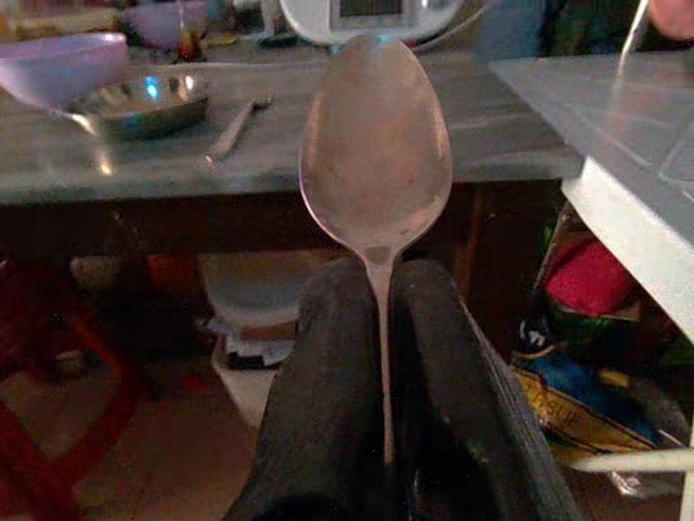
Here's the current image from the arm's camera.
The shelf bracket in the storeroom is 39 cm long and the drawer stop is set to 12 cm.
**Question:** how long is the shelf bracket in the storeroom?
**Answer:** 39 cm

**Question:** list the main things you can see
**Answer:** A spoon, a purple bowl, a shiny metal dish, another metal utensil, a grey countertop, a white device, a white-edged table, something red at the left and some clutter underneath.

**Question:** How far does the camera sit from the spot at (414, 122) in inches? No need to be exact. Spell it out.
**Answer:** Five inches

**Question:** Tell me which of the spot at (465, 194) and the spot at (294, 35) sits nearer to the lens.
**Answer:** The spot at (465, 194)

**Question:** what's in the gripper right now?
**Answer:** It's holding a metal spoon by the handle, with the bowl end pointing away.

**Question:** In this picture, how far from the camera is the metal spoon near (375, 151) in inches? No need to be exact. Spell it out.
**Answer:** Five inches

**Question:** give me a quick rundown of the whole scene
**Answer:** Two black gripper fingers hold a spoon up in front of a grey streaked countertop with a purple bowl, a metal dish and another utensil on it. A white-edged table comes in from the right and a white device sits at the back. The area below is dark and cluttered, with a pale bin, a bright pinkish-red item and a yellow and blue bag-like item.

